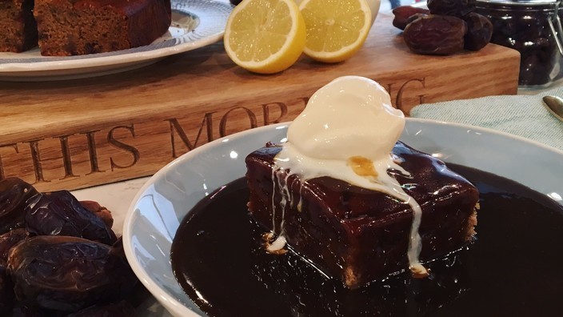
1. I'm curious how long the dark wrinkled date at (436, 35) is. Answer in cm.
4.0 centimeters
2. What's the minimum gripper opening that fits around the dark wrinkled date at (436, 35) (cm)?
2.6 centimeters
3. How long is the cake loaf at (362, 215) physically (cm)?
9.1 centimeters
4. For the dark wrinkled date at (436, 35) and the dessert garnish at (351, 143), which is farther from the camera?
the dark wrinkled date
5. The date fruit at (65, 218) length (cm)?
3.8 centimeters
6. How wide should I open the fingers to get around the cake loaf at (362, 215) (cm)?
6.0 centimeters
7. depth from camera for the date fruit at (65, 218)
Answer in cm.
36.8 centimeters
